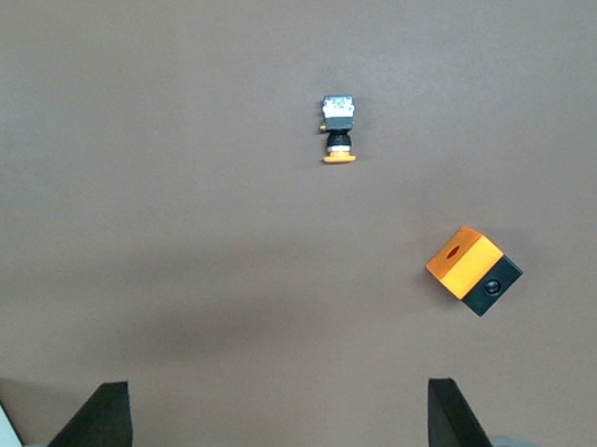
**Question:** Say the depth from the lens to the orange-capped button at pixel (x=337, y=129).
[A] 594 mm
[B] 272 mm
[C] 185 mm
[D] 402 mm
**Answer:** [A] 594 mm

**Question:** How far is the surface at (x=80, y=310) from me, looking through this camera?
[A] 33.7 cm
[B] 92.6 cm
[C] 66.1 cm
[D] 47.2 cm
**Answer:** [C] 66.1 cm

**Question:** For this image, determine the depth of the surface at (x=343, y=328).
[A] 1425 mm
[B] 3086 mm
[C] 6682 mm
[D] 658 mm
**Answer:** [D] 658 mm

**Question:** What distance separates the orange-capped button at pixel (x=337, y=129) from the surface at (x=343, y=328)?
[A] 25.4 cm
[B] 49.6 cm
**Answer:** [A] 25.4 cm

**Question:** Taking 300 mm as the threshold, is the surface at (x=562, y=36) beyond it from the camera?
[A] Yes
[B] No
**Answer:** [A] Yes

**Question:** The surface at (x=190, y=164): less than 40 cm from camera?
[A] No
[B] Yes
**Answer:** [A] No

